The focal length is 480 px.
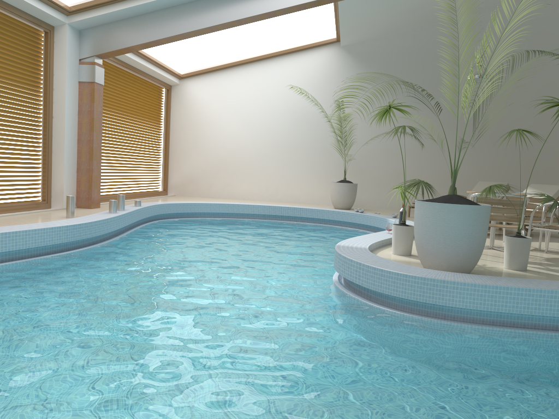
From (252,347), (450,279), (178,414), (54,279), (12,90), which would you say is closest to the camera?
(178,414)

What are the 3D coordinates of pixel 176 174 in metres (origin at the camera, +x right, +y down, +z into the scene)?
(-2.86, -0.97, 13.40)

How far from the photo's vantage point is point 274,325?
3.47 m

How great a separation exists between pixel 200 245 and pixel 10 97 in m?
3.77

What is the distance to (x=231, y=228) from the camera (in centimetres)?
895

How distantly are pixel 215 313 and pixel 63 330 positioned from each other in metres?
1.07

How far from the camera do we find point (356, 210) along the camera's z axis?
10.1 meters

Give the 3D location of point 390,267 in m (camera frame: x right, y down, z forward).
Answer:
(0.95, 0.49, 4.14)

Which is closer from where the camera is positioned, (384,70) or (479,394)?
(479,394)

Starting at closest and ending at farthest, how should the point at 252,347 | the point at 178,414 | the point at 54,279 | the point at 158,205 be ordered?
the point at 178,414 → the point at 252,347 → the point at 54,279 → the point at 158,205

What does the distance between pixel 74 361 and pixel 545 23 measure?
1306 cm

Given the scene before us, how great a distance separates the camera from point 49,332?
308 cm

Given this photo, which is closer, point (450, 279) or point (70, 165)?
point (450, 279)

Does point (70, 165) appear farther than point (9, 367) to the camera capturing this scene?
Yes

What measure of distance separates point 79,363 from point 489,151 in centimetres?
1172

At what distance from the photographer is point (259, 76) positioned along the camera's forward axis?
42.3ft

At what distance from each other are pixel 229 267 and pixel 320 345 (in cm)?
247

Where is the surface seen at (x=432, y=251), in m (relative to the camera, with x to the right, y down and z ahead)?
(1.35, 0.37, 4.27)

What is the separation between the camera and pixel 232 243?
714cm

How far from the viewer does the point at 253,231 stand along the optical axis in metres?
8.64

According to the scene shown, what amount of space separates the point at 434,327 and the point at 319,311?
2.87 ft

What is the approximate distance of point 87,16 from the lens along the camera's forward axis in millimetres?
7863

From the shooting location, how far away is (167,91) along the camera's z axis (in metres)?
13.1
